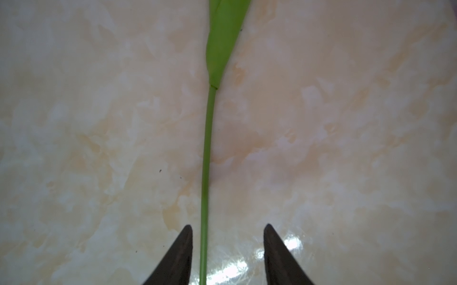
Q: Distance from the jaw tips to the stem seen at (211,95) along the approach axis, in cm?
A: 5.5 cm
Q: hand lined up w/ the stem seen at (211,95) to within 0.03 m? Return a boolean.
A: false
